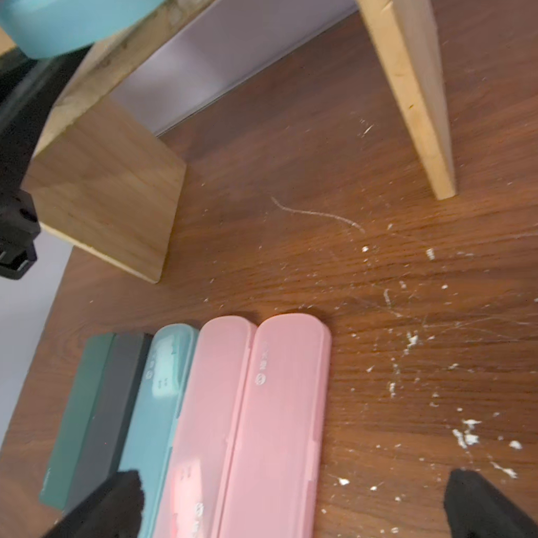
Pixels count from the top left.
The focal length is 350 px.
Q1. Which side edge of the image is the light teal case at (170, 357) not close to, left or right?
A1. right

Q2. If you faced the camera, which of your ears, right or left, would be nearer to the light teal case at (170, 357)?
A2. right

